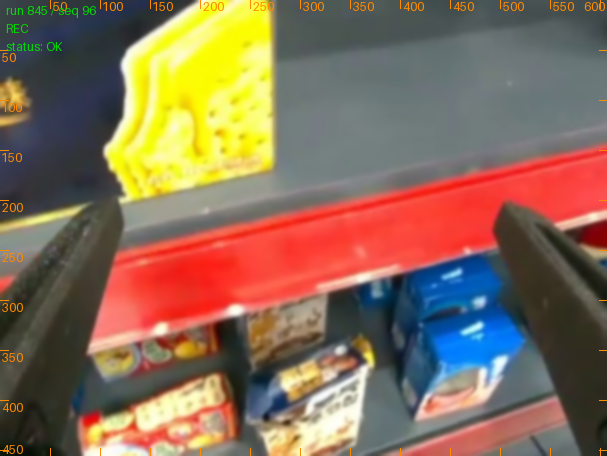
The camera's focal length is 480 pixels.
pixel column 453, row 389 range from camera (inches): 20.5
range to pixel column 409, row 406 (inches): 22.1
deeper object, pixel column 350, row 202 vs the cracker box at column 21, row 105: pixel column 350, row 202
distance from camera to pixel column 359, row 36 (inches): 12.8
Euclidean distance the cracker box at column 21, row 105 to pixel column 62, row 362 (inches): 4.4
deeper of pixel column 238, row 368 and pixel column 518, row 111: pixel column 238, row 368
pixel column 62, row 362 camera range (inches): 3.5
